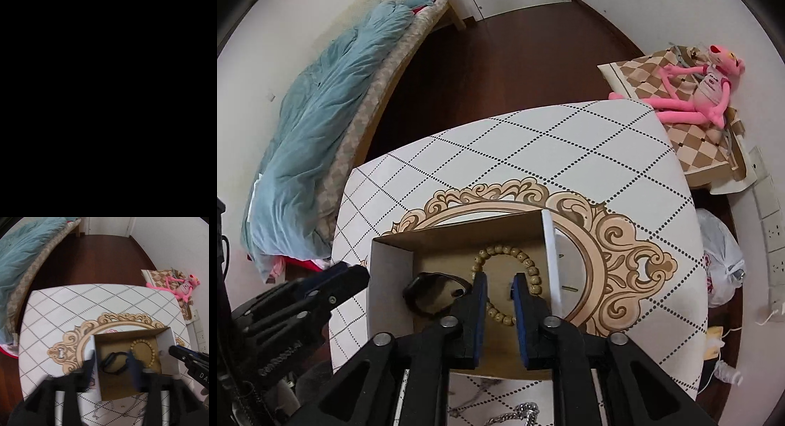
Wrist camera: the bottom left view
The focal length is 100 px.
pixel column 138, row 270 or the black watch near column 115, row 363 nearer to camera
the black watch near column 115, row 363
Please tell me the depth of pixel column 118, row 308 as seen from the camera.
around 27.9 cm
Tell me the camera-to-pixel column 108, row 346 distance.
around 23.1 cm
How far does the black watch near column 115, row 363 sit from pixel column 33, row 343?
around 22.8 cm
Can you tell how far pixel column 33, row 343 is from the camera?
around 21.7 cm
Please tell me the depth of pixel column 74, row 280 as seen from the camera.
around 89.1 cm
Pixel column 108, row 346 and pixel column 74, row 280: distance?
around 86.6 cm
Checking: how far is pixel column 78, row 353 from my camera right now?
around 22.2 cm
